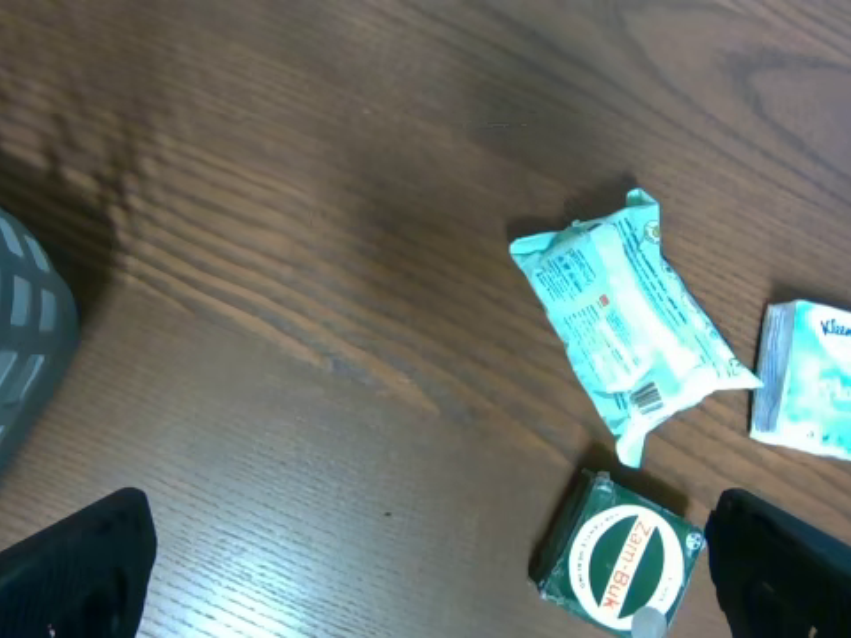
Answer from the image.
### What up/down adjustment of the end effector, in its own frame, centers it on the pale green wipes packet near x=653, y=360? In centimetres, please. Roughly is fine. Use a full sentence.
In the gripper's frame, the vertical correction needed to align with the pale green wipes packet near x=653, y=360 is 6 centimeters down.

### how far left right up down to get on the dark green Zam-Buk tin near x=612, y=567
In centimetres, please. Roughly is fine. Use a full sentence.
The gripper is lined up with the dark green Zam-Buk tin once it moves 9 centimeters to the right and 15 centimeters down.

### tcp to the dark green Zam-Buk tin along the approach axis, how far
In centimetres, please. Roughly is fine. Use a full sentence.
The axial distance from the jaws to the dark green Zam-Buk tin is 12 centimeters.

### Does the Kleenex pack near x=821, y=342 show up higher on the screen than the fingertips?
Yes.

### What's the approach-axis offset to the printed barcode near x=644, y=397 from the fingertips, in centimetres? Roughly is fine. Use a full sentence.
Along where the gripper points, the separation between its tips and the printed barcode near x=644, y=397 is 16 centimeters.

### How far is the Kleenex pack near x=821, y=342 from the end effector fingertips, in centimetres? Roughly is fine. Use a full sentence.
From the end effector fingertips to the Kleenex pack near x=821, y=342 it is 28 centimeters.

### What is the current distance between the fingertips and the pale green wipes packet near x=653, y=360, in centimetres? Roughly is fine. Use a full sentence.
Right now, the pale green wipes packet near x=653, y=360 is 21 centimeters from the gripper tips.

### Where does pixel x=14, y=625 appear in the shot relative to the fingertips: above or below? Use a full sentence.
Pixel x=14, y=625 appears below the fingertips in the shot.

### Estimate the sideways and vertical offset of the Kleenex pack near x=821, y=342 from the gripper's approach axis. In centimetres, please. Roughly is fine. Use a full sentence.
The alignment correction needed for the Kleenex pack near x=821, y=342 in the tool frame is 20 centimeters to the right and 6 centimeters down.

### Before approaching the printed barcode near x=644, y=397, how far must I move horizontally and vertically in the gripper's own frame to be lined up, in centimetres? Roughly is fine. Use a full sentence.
Aligning the claw with the printed barcode near x=644, y=397 in the tool frame takes 10 centimeters to the right and 8 centimeters down.

